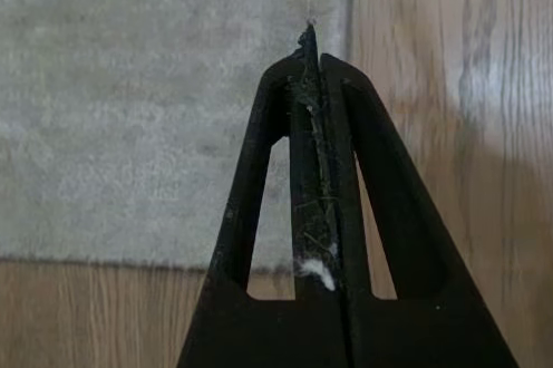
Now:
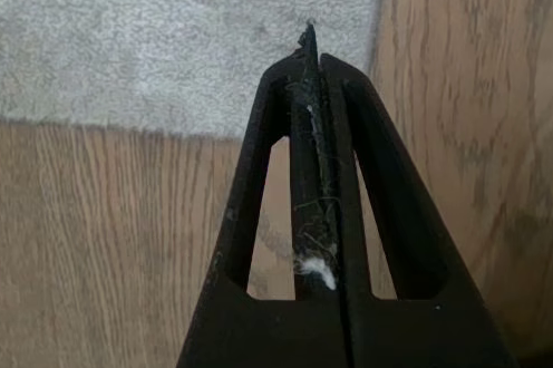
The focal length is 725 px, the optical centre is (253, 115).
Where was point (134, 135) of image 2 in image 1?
[143, 270]
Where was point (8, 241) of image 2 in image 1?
out of view
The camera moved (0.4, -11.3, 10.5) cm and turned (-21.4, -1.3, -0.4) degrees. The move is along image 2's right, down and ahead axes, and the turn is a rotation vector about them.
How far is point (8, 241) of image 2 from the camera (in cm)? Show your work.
Match in image 1: out of view, so can't triangulate
Depth by eye: about 55.3 cm
